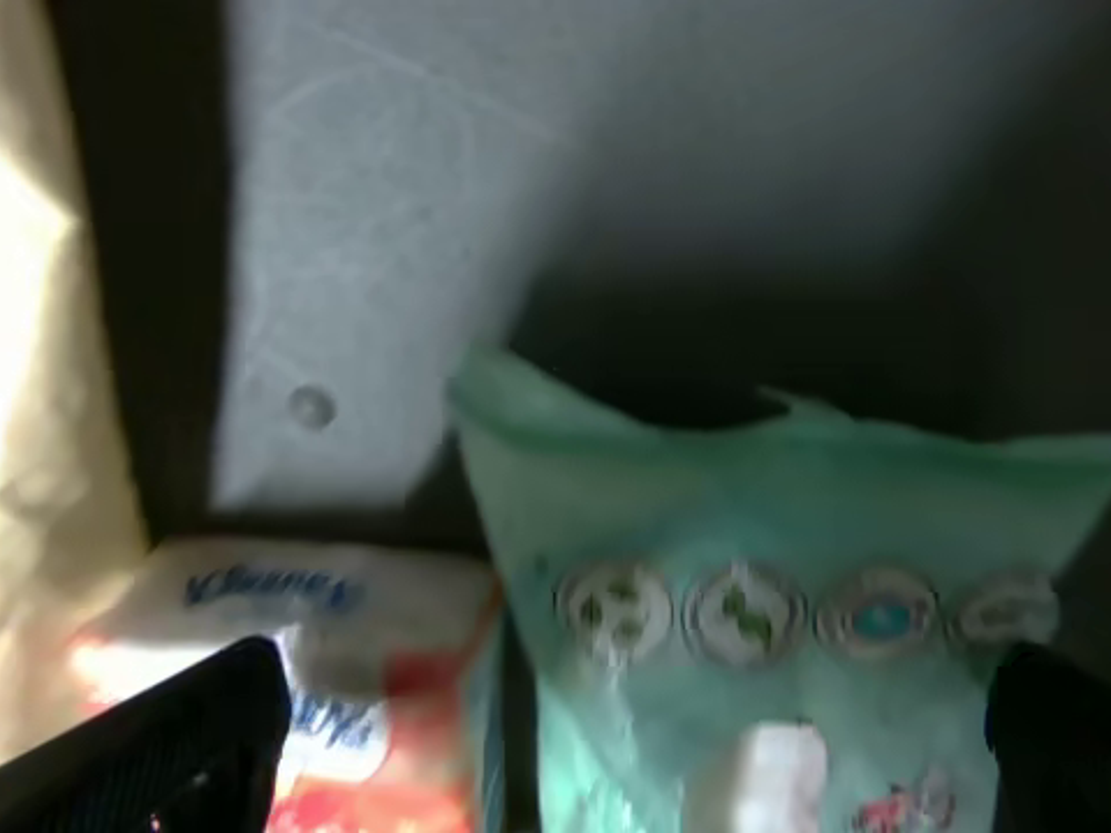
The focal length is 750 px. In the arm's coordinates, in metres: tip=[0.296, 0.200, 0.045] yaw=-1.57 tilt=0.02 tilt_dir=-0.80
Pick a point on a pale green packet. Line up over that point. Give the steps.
Pale green packet: at (815, 625)
Where the gripper would land: (625, 683)
Error right in the image ≈ 0.022 m
Error up in the image ≈ 0.011 m
Image right, in the arm's axes = (cos(yaw), sin(yaw)) = (cos(-1.57), sin(-1.57)) = (0.001, -1.000)
Image up, in the arm's axes = (-sin(yaw), cos(yaw)) = (1.000, 0.001)
Move = error right × image right + error up × image up = 0.022 × (0.001, -1.000) + 0.011 × (1.000, 0.001) = (0.011, -0.022) m
Goal = tip + move = (0.296, 0.200) + (0.011, -0.022) = (0.307, 0.178) m
Length of the move = √(0.011² + (-0.022)²) = 0.025 m
Lined up before the move (within 0.02 m)? 0.025 ≥ 0.02, so no
